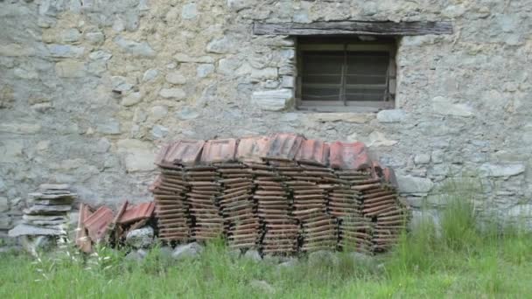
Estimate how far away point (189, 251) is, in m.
4.504
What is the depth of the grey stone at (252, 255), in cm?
443.0
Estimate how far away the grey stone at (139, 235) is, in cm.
458.2
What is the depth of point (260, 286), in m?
3.929
